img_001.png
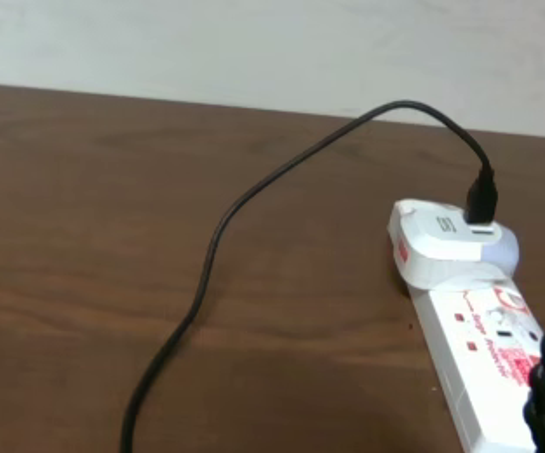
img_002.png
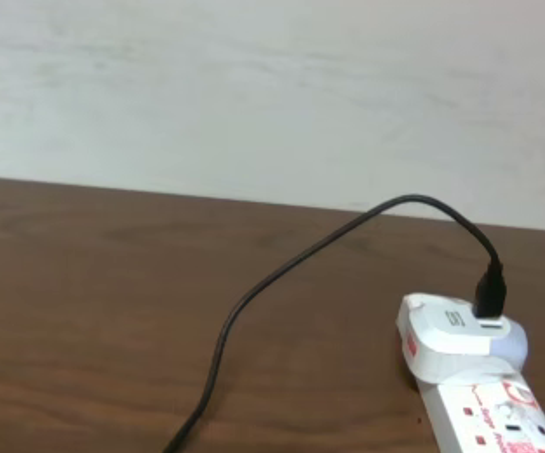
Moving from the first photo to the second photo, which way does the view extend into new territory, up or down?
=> Up.
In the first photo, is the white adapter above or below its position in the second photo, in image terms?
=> Above.
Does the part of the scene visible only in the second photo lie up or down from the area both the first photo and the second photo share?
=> Up.
